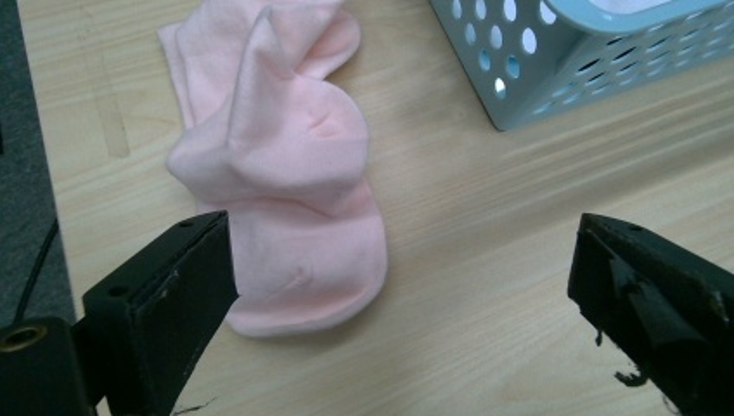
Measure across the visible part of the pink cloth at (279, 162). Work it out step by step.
Real size ≈ 7.8 cm
Opposite edges: (175, 176), (365, 152)
Apparent size = sqrt((365 - 175)^2 + (176 - 152)^2) = 192 px
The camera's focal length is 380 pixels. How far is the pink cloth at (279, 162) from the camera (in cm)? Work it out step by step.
Depth = focal length * real size / apparent size = 380 * 7.8 / 192 = 15.4 cm
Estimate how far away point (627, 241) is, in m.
0.076
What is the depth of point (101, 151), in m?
0.176
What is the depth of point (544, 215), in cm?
17.6
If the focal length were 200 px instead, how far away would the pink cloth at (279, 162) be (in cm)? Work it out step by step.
Depth = focal length * real size / apparent size = 200 * 7.8 / 192 = 8.1 cm
